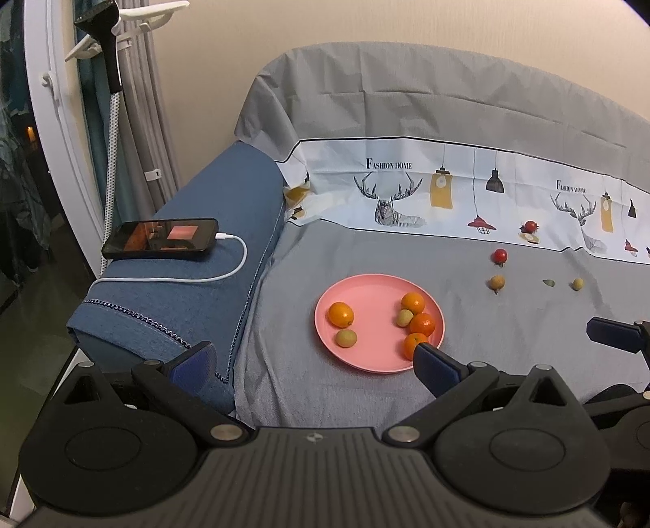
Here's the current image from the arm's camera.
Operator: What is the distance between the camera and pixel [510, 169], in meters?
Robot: 0.70 meters
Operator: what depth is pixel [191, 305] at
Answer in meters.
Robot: 0.32 meters
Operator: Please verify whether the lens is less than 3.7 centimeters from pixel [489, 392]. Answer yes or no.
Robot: no
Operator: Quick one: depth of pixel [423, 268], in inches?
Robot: 22 inches
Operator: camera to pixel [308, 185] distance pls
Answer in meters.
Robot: 0.75 meters
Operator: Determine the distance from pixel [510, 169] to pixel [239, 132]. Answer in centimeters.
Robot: 77 centimeters
